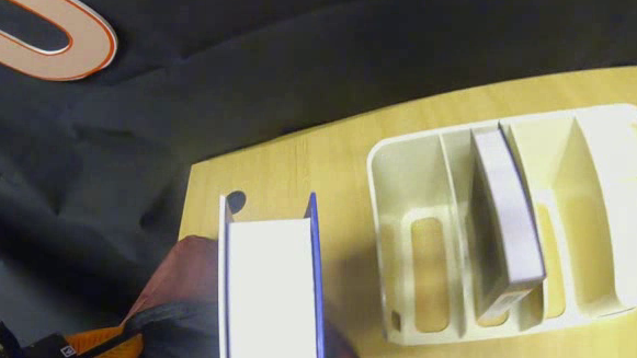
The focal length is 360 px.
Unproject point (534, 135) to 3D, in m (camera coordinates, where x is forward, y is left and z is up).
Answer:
(0.360, -0.255, 0.066)

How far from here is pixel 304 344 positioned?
107 millimetres

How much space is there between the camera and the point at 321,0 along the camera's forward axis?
36.3 cm

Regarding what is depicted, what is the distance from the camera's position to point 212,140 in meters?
0.669

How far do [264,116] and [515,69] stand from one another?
18.29 inches

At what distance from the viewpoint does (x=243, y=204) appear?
67.7 cm

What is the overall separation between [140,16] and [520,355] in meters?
0.670

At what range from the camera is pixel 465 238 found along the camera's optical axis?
47.0 centimetres

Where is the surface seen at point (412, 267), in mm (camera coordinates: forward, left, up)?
(479, -138, -139)

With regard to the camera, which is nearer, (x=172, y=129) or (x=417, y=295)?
(x=417, y=295)

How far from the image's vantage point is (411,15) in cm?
39.5

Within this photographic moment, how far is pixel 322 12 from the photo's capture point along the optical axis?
384mm

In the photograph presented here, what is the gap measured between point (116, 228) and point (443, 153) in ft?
2.295

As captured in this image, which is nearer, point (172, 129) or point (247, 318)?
point (247, 318)

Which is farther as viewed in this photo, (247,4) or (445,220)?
(445,220)

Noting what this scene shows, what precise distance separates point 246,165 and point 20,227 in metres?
0.531

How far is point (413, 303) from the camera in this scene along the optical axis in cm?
45.0
